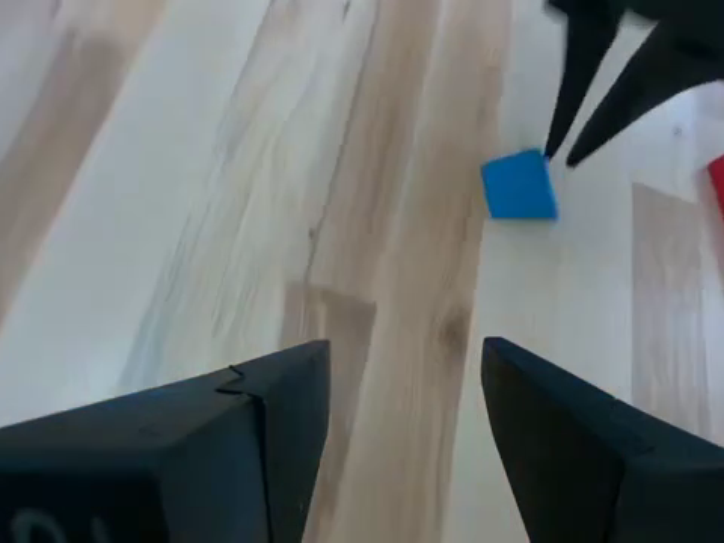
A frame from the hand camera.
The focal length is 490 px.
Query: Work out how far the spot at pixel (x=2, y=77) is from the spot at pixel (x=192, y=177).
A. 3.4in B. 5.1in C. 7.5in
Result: A.
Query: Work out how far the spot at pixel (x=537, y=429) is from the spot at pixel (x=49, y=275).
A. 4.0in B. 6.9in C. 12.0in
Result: B.
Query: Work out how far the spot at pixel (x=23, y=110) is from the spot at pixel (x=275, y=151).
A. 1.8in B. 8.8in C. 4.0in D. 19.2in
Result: C.
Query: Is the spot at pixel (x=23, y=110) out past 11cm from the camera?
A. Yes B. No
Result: A.
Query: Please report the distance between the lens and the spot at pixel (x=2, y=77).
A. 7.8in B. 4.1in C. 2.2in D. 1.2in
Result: A.
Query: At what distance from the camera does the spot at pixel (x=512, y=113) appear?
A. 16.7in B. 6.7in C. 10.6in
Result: C.
